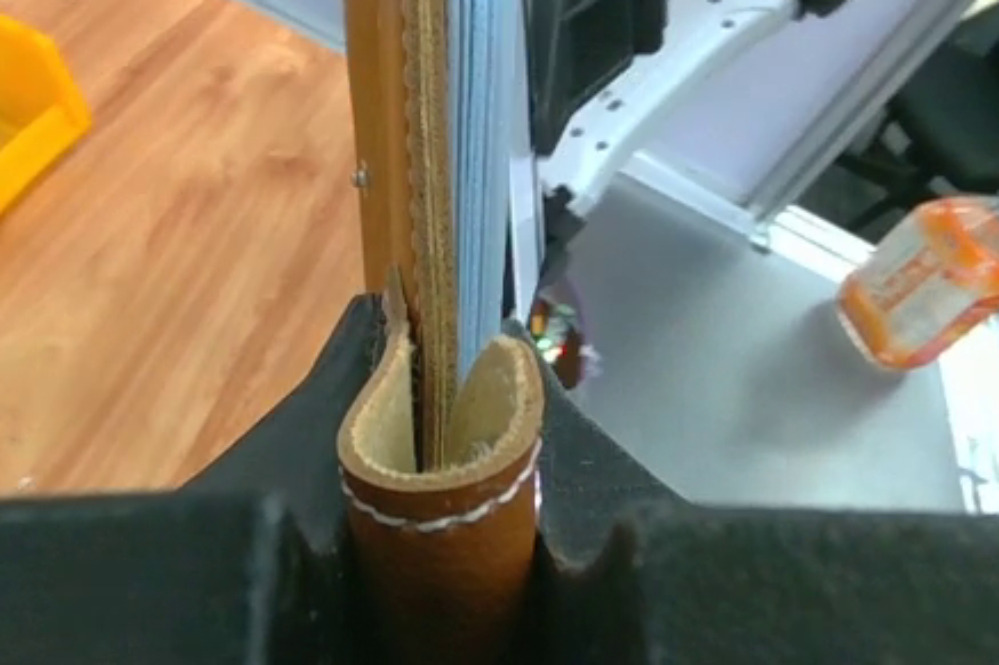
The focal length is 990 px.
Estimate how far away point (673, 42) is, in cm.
61.8
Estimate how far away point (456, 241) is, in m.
0.093
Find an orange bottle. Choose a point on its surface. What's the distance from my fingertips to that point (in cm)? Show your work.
Where the fingertips would meet: at (451, 327), depth ≈ 14.9 cm
Orange bottle: at (940, 275), depth ≈ 82.3 cm
Ahead = object depth − fingertip depth = 82.3 − 14.9 = 67.4 cm
Right of the fingertips ≈ 40.7 cm
Down from the fingertips ≈ 4.1 cm
Straight-line distance = √(ahead² + right² + down²) = √(67.4² + 40.7² + 4.1²) = 78.8 cm
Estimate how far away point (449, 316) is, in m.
0.093
